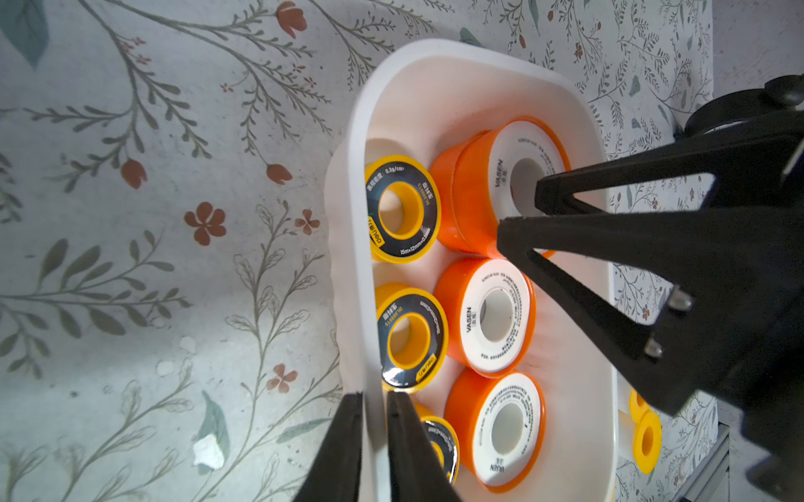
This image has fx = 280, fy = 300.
1. If a rail moved the gripper sideways until it reached the orange roll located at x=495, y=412, would it carry the gripper left or right in the camera image?
right
2. Hand placement for shoving the orange roll away from the gripper: left or right side of it, from the camera's view?
left
